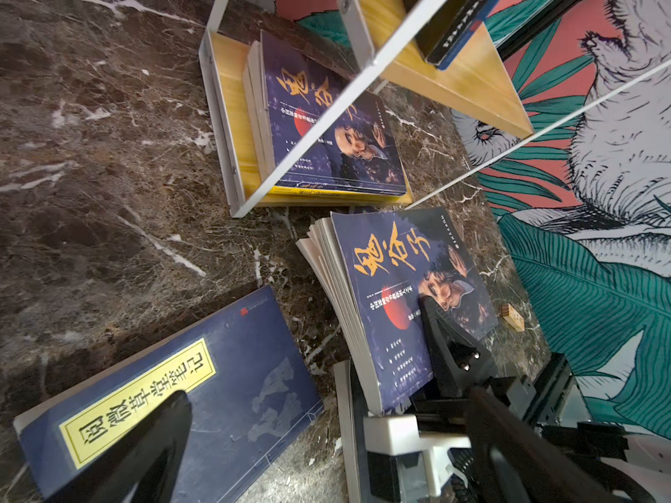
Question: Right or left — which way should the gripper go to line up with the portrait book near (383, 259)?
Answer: Right.

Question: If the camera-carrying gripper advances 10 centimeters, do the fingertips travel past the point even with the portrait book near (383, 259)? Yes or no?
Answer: No.

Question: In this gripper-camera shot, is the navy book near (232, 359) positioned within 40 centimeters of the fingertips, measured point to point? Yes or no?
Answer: Yes.

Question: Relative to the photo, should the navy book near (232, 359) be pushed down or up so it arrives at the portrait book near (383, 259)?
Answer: Up.

